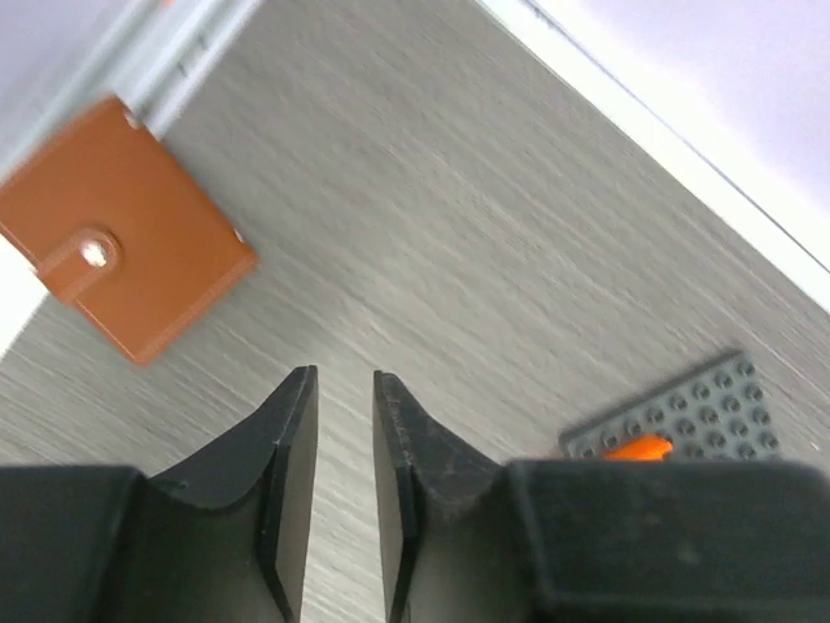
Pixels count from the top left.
Lining my fingers up with the brown cover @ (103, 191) takes a sideways move of eleven centimetres left.
Counting only the direction the gripper points, the brown cover is ahead of the jaw tips by thirteen centimetres.
